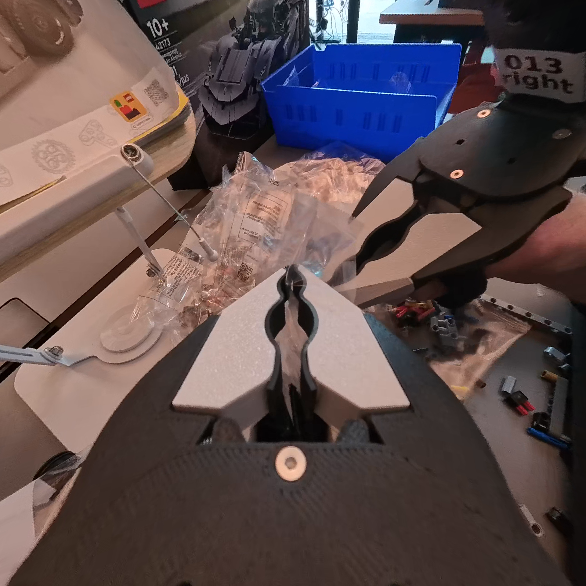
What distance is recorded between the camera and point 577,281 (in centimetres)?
16.7

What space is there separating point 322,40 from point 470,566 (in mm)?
4255

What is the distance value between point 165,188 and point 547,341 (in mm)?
582

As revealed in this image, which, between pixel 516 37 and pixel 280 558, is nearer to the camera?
pixel 280 558

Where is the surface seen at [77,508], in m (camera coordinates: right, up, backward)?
(-0.041, -0.041, -0.047)

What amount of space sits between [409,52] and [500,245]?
1.791 feet

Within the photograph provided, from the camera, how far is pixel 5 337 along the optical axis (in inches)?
12.20

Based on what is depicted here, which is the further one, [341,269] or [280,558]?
[341,269]

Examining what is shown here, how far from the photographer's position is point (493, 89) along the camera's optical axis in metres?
1.478

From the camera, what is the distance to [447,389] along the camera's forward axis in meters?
0.068

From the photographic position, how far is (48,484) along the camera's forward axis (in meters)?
0.183

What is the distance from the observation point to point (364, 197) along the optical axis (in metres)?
0.163

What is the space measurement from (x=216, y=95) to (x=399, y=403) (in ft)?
1.585

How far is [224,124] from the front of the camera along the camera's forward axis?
414 millimetres

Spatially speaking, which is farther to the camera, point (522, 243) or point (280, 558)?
point (522, 243)

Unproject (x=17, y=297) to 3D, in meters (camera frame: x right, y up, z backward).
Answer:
(-0.388, -0.006, -0.346)

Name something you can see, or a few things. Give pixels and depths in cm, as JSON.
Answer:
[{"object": "blue bin", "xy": [355, 123], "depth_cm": 39.8}, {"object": "instruction booklet", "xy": [63, 104], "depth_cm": 15.4}]

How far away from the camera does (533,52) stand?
0.332ft
